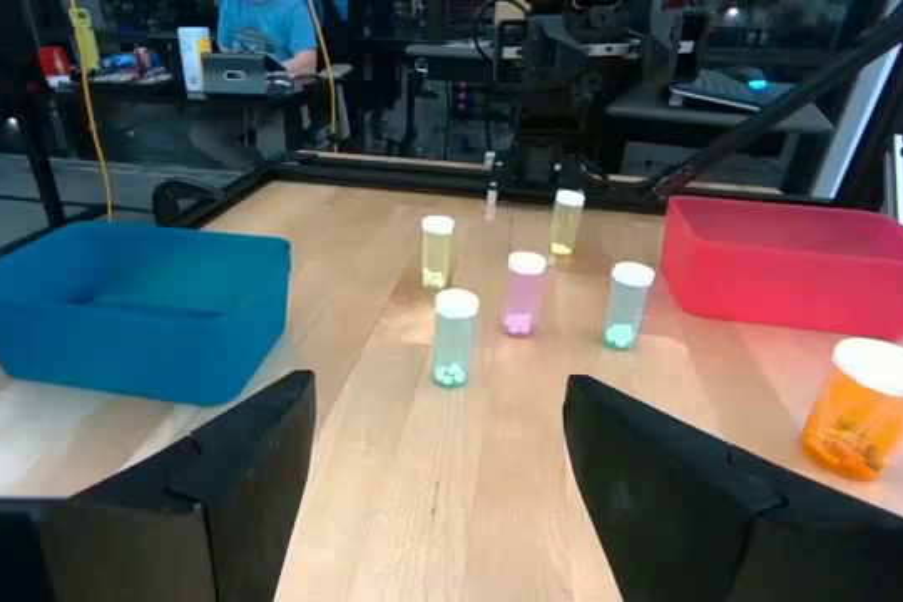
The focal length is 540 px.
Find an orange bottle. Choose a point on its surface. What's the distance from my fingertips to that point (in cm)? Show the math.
Where the fingertips would meet: at (443, 400), depth ≈ 11.0 cm
Orange bottle: at (865, 417), depth ≈ 28.2 cm
Ahead = object depth - fingertip depth = 28.2 - 11.0 = 17.2 cm
Right of the fingertips ≈ 23.9 cm
Down from the fingertips ≈ 4.0 cm
Straight-line distance = sqrt(ahead^2 + right^2 + down^2) = sqrt(17.2^2 + 23.9^2 + 4.0^2) = 29.7 cm
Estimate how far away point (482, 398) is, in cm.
35.1
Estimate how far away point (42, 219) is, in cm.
295.1
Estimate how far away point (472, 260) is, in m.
0.549
